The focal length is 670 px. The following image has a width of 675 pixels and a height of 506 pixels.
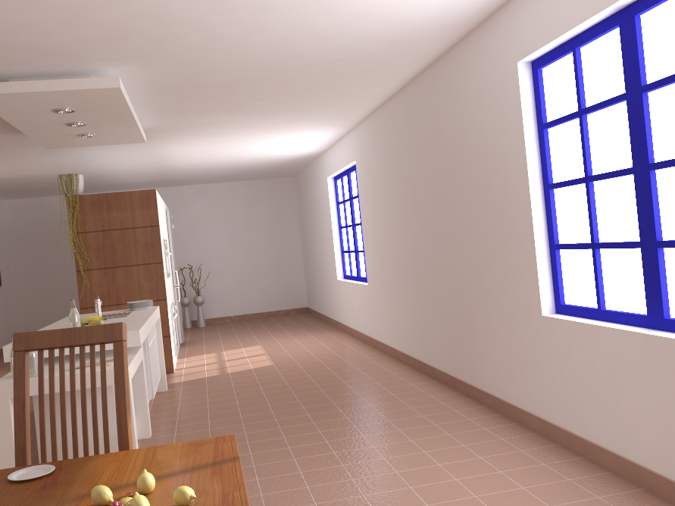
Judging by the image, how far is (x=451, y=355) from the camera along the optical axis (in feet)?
17.4

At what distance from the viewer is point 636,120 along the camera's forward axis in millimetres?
2972

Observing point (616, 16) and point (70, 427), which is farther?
point (70, 427)

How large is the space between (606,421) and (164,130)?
491cm

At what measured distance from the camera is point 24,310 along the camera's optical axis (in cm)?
1135

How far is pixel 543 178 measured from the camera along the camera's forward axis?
3802 millimetres

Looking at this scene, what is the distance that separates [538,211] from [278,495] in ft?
6.83

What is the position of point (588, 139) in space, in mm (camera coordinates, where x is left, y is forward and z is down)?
(-1258, 3383, -568)

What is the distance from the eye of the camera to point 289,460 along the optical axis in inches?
154

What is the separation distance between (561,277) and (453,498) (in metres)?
1.38

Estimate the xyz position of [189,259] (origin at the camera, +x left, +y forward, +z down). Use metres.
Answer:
(2.64, 11.91, 0.11)

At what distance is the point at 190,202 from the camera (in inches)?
469

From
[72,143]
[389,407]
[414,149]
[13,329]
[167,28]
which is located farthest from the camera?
[13,329]

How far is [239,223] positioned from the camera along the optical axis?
12.1 metres

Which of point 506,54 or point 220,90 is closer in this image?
point 506,54

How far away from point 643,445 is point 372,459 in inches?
56.3

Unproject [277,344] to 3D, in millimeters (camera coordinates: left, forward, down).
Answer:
(771, 8653, 1175)

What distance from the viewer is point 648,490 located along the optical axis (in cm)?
302

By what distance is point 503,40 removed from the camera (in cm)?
392

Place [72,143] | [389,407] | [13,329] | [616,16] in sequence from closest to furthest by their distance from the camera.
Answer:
[616,16]
[389,407]
[72,143]
[13,329]

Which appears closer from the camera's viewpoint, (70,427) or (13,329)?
(70,427)

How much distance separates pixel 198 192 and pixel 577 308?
9.25 metres

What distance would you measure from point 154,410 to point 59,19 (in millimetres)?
3290
